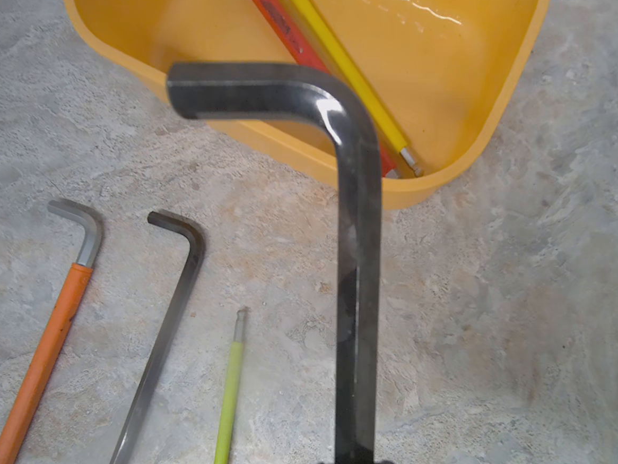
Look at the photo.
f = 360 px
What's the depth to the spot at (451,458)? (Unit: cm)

I'd estimate 19.8 cm.

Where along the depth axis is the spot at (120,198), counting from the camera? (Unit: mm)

It's about 275 mm away.

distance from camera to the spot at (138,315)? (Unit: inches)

Estimated at 9.9 in.

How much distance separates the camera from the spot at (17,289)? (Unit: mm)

Close to 271 mm.

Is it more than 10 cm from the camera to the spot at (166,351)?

Yes

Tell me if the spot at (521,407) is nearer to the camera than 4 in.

No

